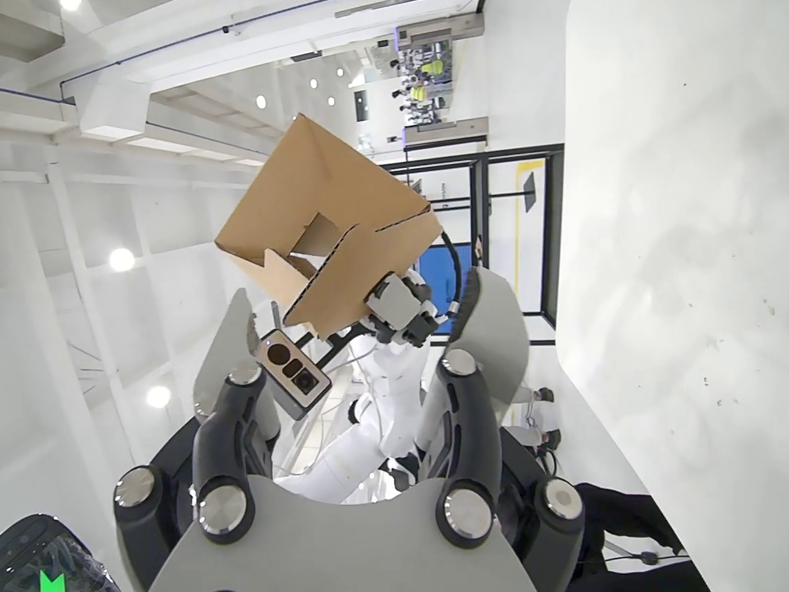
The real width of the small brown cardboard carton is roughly 8.1 cm.
